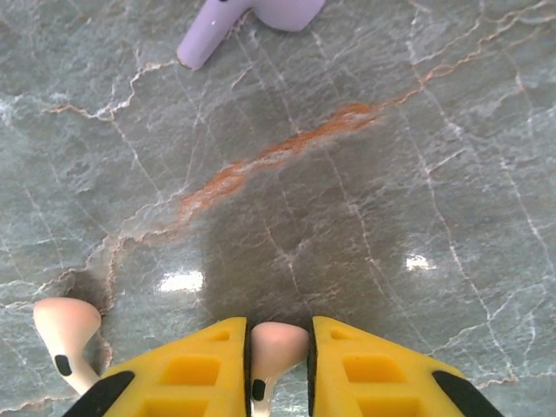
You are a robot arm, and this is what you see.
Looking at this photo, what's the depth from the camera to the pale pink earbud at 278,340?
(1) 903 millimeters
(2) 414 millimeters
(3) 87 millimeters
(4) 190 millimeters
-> (3) 87 millimeters
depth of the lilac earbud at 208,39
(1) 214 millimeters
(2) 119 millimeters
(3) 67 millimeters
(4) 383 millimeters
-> (3) 67 millimeters
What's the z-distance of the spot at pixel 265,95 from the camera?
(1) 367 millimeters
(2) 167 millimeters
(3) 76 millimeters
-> (3) 76 millimeters
